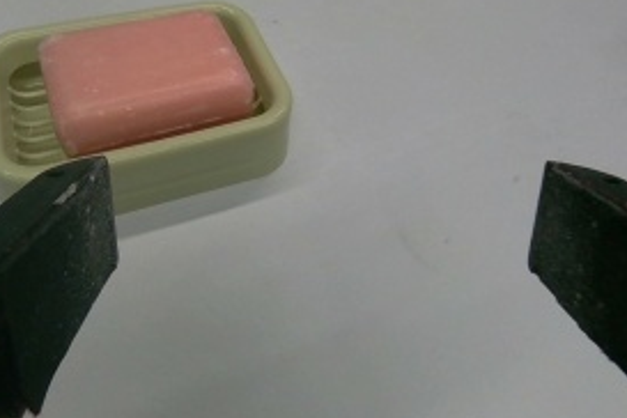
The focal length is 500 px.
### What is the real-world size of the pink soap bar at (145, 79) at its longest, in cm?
7.4 centimetres

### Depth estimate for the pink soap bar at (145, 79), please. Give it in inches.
7.5 inches

